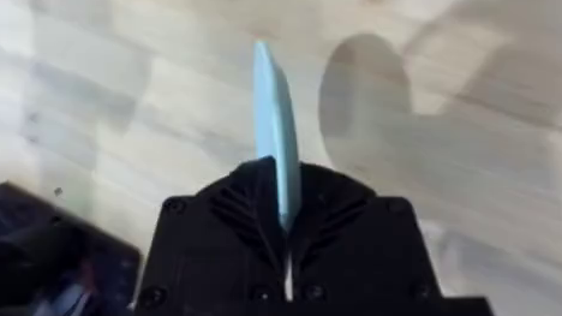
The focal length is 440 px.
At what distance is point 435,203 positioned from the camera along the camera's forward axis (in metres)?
0.335

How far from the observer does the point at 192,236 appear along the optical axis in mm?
140

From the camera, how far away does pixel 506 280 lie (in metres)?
0.331

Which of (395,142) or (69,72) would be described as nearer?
(395,142)

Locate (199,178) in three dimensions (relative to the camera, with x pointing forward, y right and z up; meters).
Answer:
(0.409, -0.075, -0.019)

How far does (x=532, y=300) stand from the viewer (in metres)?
0.328

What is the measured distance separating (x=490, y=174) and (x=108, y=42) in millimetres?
346

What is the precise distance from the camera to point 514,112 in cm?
29.8

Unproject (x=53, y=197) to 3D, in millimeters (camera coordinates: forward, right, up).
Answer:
(487, -251, -43)

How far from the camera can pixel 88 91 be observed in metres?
0.432

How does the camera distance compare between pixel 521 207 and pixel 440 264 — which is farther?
pixel 440 264

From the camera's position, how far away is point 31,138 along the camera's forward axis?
47.8 cm

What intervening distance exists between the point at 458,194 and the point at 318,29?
162mm

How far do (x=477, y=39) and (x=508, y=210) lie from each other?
12.5cm

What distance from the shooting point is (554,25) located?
0.903 feet

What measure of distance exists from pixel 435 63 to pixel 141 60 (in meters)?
0.255

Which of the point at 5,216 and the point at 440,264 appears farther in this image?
the point at 5,216

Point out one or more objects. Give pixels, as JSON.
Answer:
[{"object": "plate", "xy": [276, 125]}]
